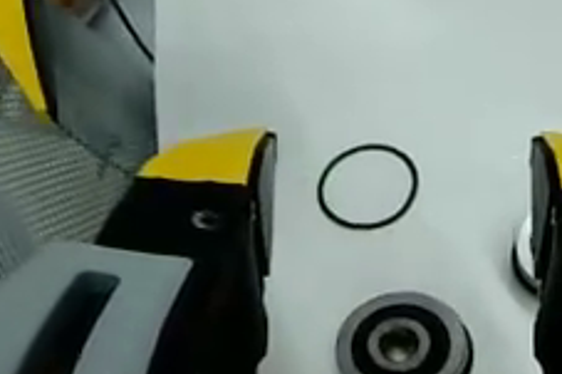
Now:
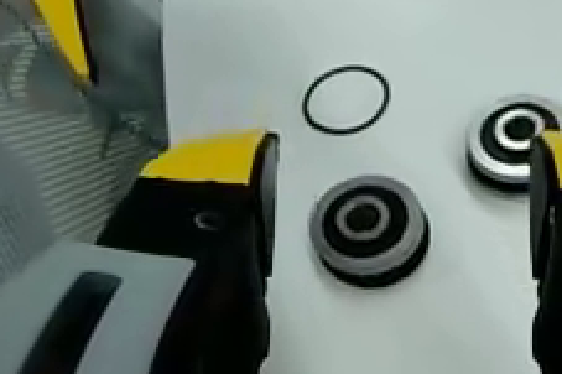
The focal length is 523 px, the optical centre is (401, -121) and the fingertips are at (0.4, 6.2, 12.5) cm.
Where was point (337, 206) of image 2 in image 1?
[369, 328]
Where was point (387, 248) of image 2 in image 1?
out of view
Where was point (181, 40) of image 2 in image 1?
[175, 93]
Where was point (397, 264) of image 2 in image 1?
out of view
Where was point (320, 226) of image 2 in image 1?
[349, 349]
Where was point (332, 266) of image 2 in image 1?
out of view
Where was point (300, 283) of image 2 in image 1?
out of view
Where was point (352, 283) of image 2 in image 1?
out of view
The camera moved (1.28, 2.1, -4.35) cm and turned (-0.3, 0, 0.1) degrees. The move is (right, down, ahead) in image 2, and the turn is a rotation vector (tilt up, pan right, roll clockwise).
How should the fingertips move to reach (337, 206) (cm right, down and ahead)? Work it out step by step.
In image 1: (369, 328)
Lens distortion: too large to triangulate
Estimated depth ≈ 16.4 cm
Right of the camera ≈ -2.3 cm
Down from the camera ≈ 12.0 cm
Offset = (right, down, depth) − fingertips = (-2.3, 12.0, 16.4) − (0.4, 6.2, 12.5) = (-2.7, 5.8, 3.9) cm
Between the fingers? no
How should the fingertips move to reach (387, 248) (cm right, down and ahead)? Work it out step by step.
In image 1: out of view, so can't triangulate
Estimated depth ≈ 14.6 cm
Right of the camera ≈ -0.5 cm
Down from the camera ≈ 12.5 cm
Offset = (right, down, depth) − fingertips = (-0.5, 12.5, 14.6) − (0.4, 6.2, 12.5) = (-0.9, 6.3, 2.1) cm
Between the fingers? no
